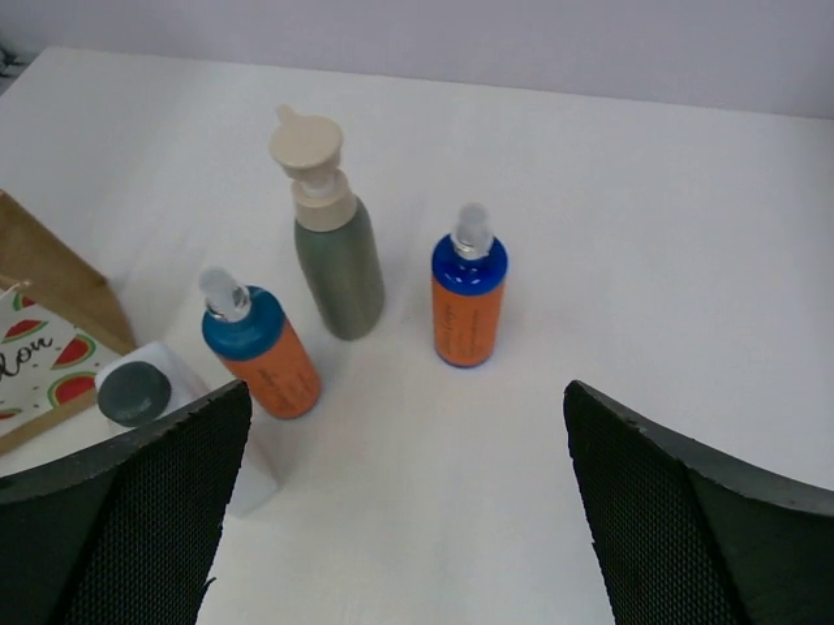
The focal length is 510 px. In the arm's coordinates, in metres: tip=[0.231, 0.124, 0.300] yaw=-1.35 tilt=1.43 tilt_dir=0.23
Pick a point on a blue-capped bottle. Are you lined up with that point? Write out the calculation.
Blue-capped bottle: at (471, 263)
Spot straight below the gripper: (427, 540)
Error right in the image ≈ 0.034 m
Error up in the image ≈ 0.152 m
Image right, in the arm's axes = (cos(yaw), sin(yaw)) = (cos(-1.35), sin(-1.35)) = (0.219, -0.976)
Image up, in the arm's axes = (-sin(yaw), cos(yaw)) = (0.976, 0.219)
Move = error right * image right + error up * image up = 0.034 * (0.219, -0.976) + 0.152 * (0.976, 0.219) = (0.156, 0.000) m
New position = tip + move = (0.231, 0.124) + (0.156, 0.000) = (0.387, 0.124) m
Distance to move = sqrt(0.156^2 + 0.000^2) = 0.156 m
Lined up (within 0.02 m)? 0.156 >= 0.02, so no
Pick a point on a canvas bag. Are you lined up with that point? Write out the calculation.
Canvas bag: at (65, 326)
Spot straight below the gripper: (427, 540)
Error right in the image ≈ -0.283 m
Error up in the image ≈ 0.142 m
Image right, in the arm's axes = (cos(yaw), sin(yaw)) = (cos(-1.35), sin(-1.35)) = (0.219, -0.976)
Image up, in the arm's axes = (-sin(yaw), cos(yaw)) = (0.976, 0.219)
Move = error right * image right + error up * image up = -0.283 * (0.219, -0.976) + 0.142 * (0.976, 0.219) = (0.077, 0.307) m
New position = tip + move = (0.231, 0.124) + (0.077, 0.307) = (0.308, 0.431) m
Distance to move = sqrt(0.077^2 + 0.307^2) = 0.317 m
Lined up (within 0.02 m)? 0.317 >= 0.02, so no
